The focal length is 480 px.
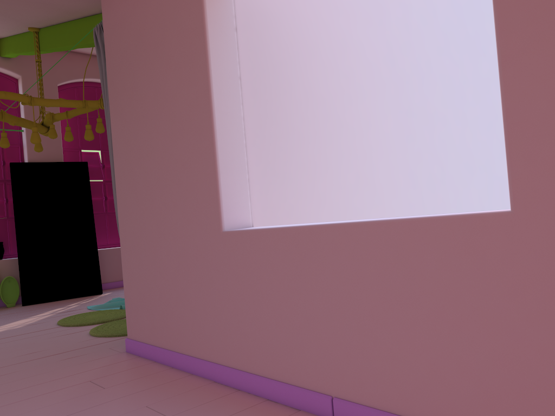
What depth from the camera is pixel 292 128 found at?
3.43 m

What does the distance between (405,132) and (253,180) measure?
1902 mm

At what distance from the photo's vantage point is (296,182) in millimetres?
3418

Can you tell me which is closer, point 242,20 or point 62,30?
point 242,20

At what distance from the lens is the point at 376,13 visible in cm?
423

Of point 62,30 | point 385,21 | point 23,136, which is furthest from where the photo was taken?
point 23,136

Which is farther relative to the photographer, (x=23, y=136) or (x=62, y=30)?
(x=23, y=136)

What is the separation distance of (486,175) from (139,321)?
4096 millimetres

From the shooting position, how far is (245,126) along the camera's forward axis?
3.13 metres

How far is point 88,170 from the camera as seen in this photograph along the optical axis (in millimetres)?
8041

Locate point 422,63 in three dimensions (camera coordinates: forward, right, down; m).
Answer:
(4.70, 1.42, -1.47)

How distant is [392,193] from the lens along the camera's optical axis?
421 centimetres

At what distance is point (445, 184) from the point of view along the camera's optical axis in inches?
191

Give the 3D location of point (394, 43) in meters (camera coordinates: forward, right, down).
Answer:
(4.39, 1.07, -1.55)

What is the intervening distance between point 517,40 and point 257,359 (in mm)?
1983

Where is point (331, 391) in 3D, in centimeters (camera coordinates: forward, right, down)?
(228, 26, 84)

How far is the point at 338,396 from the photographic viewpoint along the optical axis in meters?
2.25

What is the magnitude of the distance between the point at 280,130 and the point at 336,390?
1794mm

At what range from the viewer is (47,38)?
5858 mm

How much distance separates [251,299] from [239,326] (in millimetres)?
208

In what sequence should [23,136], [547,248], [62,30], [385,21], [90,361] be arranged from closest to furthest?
[547,248], [90,361], [385,21], [62,30], [23,136]

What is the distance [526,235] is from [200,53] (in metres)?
2.13

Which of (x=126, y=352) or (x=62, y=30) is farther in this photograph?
(x=62, y=30)
